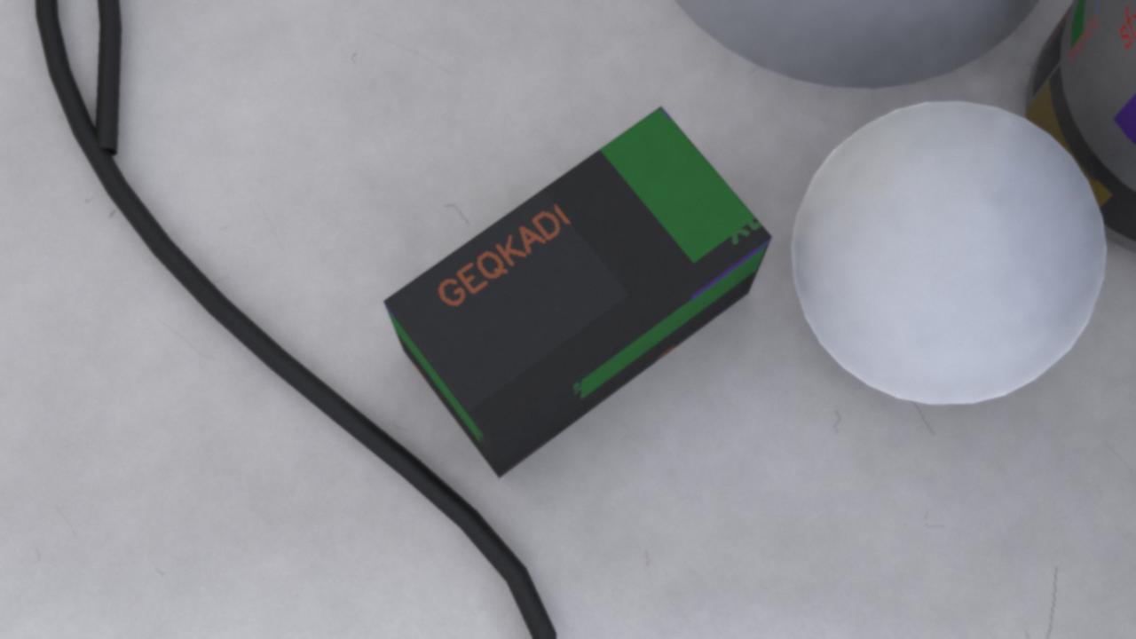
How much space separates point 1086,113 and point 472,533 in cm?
16.8

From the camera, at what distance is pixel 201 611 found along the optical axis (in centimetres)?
32.2

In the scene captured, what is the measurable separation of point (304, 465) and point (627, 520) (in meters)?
0.077

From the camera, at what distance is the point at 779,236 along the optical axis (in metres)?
0.349

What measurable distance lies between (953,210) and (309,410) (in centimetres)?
15.5

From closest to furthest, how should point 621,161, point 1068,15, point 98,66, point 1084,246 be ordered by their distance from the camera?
point 1084,246 < point 621,161 < point 1068,15 < point 98,66

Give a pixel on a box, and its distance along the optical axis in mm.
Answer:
[579, 289], 301 mm

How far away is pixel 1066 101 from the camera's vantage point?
1.067 ft

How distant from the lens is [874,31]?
0.332 meters

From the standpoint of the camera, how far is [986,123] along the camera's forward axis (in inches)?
11.47

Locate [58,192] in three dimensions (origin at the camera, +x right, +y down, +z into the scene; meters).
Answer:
(-0.127, -0.032, 0.351)

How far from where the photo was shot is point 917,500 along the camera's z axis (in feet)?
1.083

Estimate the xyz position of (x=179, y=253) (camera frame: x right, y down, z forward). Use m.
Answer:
(-0.094, -0.016, 0.342)

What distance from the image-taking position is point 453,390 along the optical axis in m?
0.295

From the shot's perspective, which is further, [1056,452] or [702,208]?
[1056,452]

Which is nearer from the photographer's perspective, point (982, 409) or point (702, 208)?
point (702, 208)

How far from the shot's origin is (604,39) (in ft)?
1.194

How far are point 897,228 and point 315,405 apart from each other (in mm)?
140
